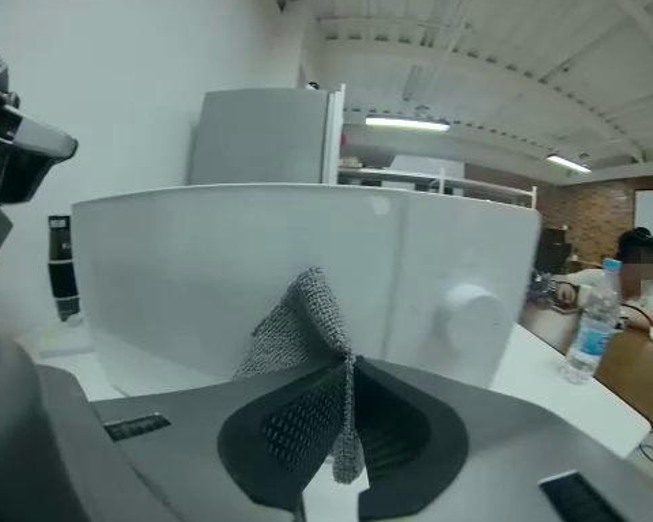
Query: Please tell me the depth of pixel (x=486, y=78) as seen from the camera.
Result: 1.406 m, roughly.
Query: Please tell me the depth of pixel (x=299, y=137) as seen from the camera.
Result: 0.685 m, roughly.
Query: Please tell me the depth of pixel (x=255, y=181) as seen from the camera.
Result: 0.719 m, roughly.
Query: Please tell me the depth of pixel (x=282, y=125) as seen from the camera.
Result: 0.676 m, roughly.
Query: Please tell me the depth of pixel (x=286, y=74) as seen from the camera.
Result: 1.183 m, roughly.
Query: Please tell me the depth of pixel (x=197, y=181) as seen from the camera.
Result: 0.715 m, roughly.
